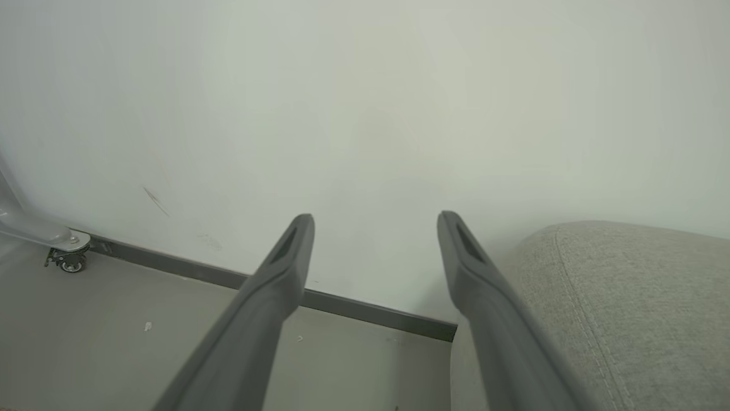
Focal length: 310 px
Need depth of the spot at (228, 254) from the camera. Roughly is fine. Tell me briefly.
About 54 cm.
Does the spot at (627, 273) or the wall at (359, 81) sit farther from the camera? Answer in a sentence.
The wall at (359, 81) is further away.
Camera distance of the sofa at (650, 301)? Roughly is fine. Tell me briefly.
Depth: 21 cm.
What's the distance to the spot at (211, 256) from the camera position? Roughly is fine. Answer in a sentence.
The spot at (211, 256) sits about 55 cm away.
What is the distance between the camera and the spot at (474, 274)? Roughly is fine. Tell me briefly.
8 cm from the camera.
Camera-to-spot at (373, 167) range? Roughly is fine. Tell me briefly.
39 cm, roughly.
